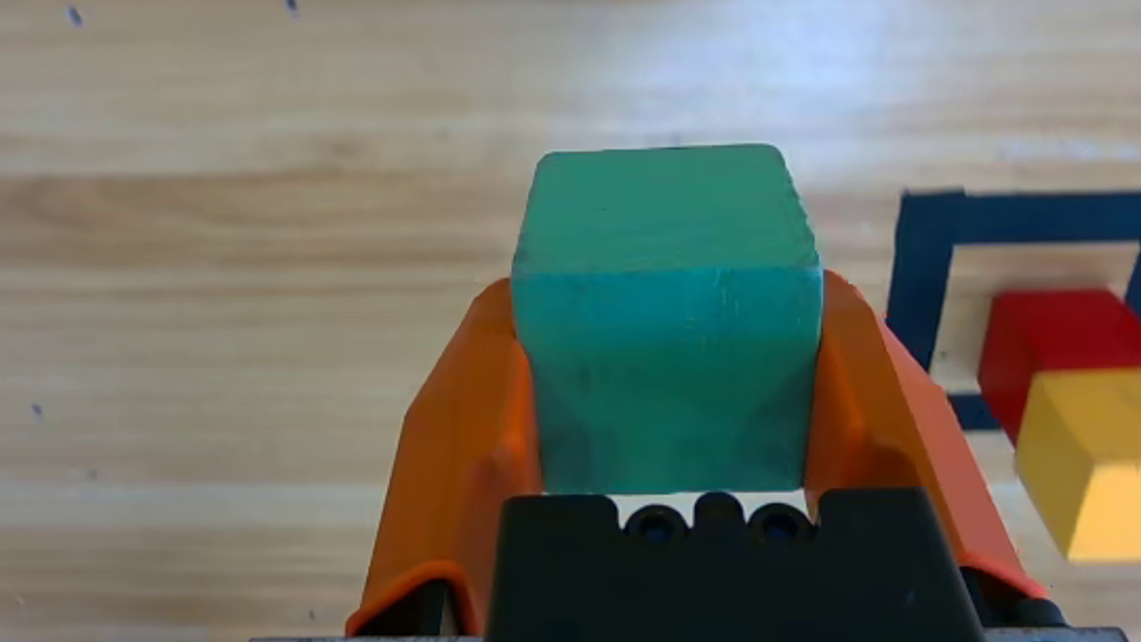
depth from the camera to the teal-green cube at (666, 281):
11.1 centimeters
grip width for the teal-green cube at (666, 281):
4.1 centimeters
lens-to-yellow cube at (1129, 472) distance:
22.1 centimeters
